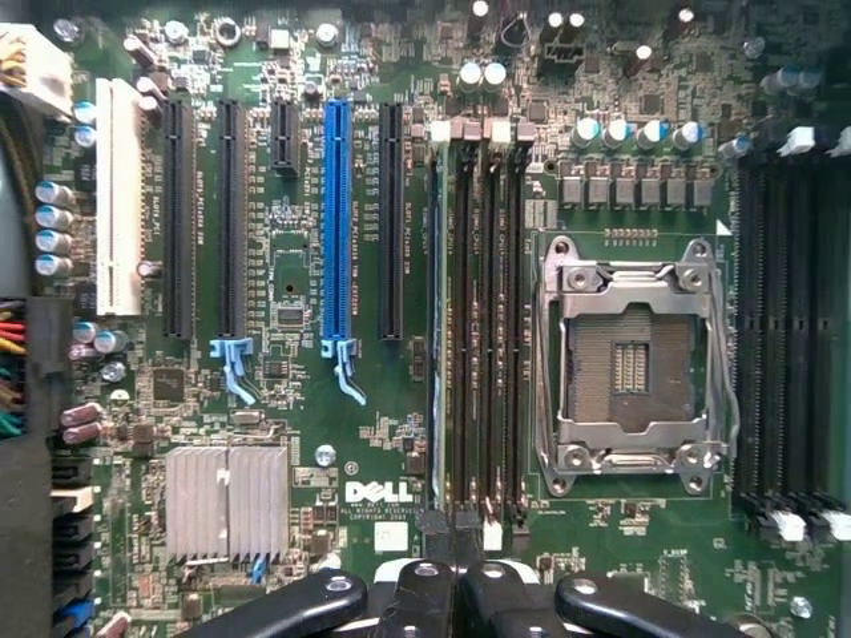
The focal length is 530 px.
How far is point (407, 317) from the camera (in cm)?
20.7
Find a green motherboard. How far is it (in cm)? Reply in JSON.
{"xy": [293, 279], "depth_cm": 20.5}
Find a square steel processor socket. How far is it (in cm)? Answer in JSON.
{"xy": [629, 360], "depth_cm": 20.8}
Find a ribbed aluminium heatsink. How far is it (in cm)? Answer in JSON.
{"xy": [226, 500], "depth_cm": 19.9}
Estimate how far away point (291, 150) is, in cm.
19.6
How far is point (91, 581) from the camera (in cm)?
20.3
